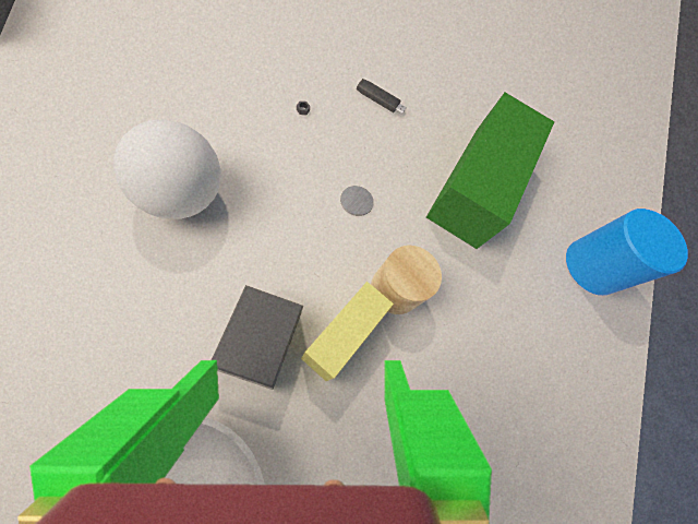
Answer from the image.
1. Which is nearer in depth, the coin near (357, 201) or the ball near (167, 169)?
ball
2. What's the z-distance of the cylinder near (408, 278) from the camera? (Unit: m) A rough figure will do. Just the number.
0.21
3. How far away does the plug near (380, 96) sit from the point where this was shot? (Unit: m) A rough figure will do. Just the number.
0.29
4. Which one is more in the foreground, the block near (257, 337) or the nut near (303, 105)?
block
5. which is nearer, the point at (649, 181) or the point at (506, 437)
point at (506, 437)
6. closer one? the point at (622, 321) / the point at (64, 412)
point at (64, 412)
